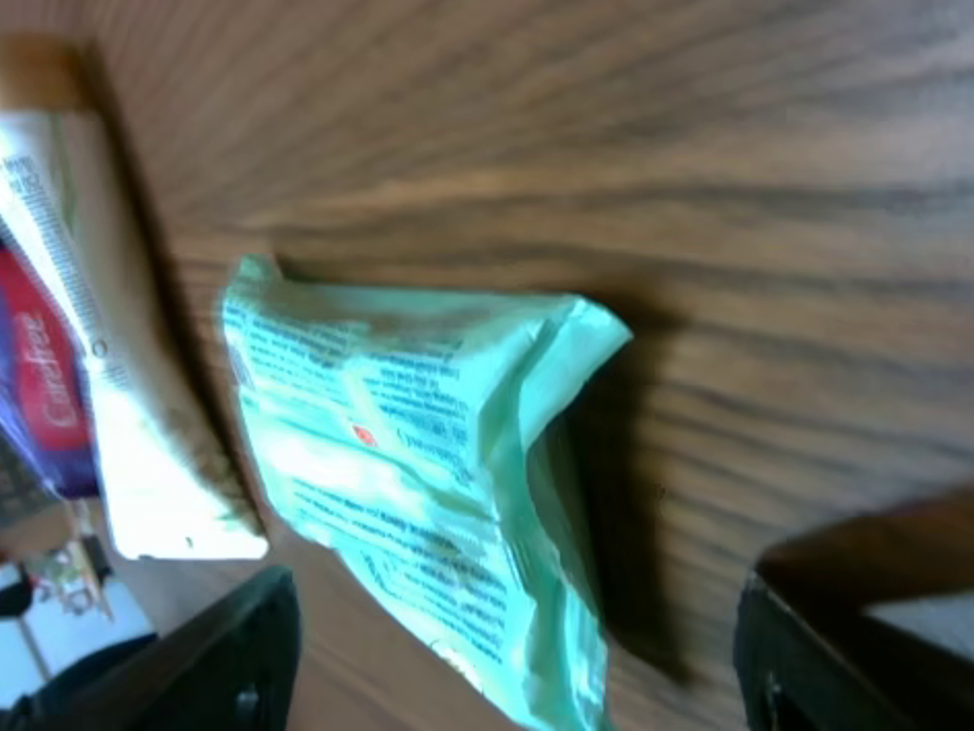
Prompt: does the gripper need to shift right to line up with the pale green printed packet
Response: nope

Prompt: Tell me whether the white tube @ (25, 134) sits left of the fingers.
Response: yep

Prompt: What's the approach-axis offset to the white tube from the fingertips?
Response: About 15.9 cm along the axis.

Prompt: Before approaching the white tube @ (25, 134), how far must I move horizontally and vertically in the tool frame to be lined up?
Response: Shift 16.5 cm to the left and 4.7 cm up.

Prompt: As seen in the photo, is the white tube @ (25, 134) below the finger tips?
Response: Nope.

